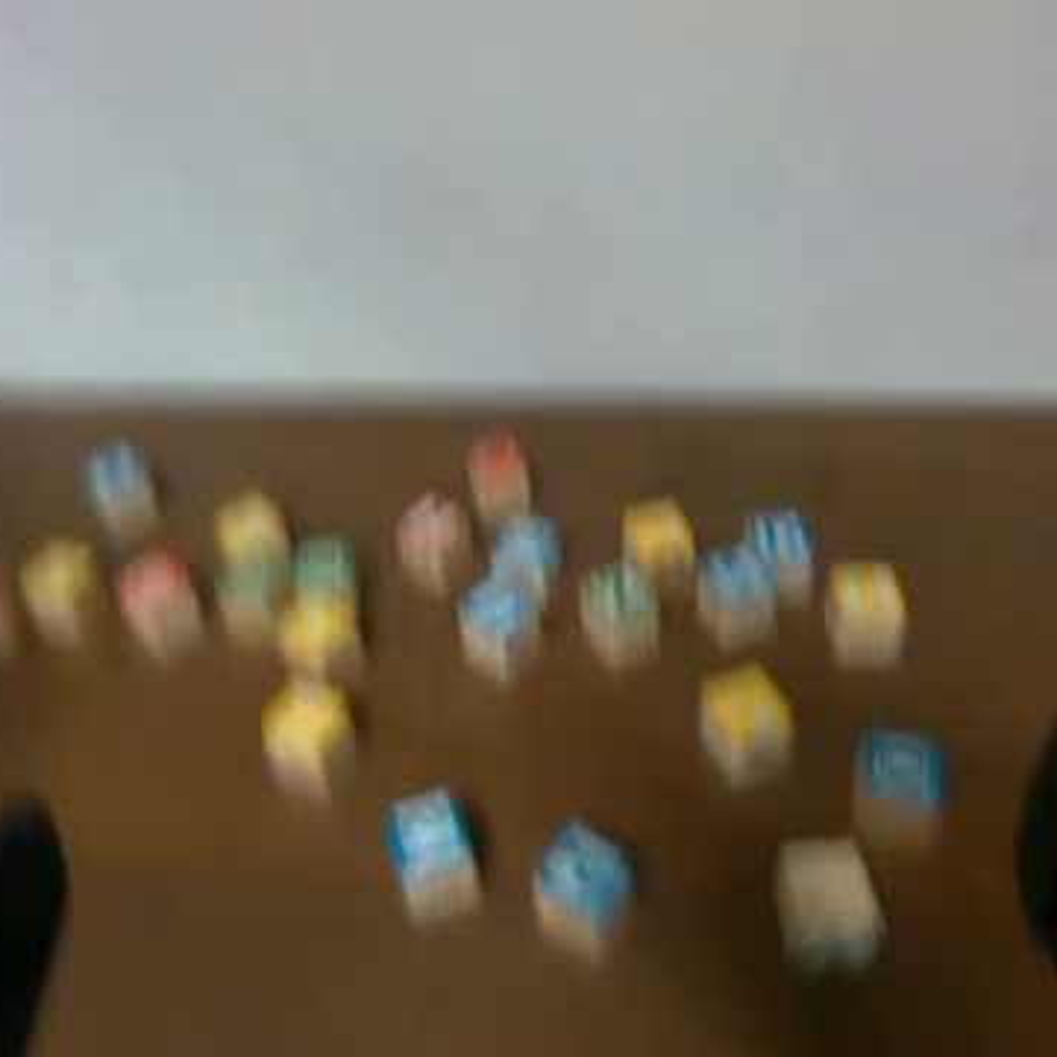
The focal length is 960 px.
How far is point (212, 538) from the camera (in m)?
0.58
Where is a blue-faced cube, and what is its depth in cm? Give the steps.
Position in the image: (899, 764)
Opposite edges: (896, 847), (905, 732)
Apparent size = sqrt((905 - 896)^2 + (847 - 732)^2) = 115 px
Real size ≈ 5.1 cm
Distance = focal length * real size / apparent size = 960 * 5.1 / 115 = 42.6 cm
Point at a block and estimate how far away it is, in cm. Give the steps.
Position in the image: (430, 838)
Opposite edges: (395, 868), (470, 845)
Apparent size = sqrt((470 - 395)^2 + (868 - 845)^2) = 78 px
Real size ≈ 3.2 cm
Distance = focal length * real size / apparent size = 960 * 3.2 / 78 = 39.4 cm
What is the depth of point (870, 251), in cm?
57.0
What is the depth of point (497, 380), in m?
0.66
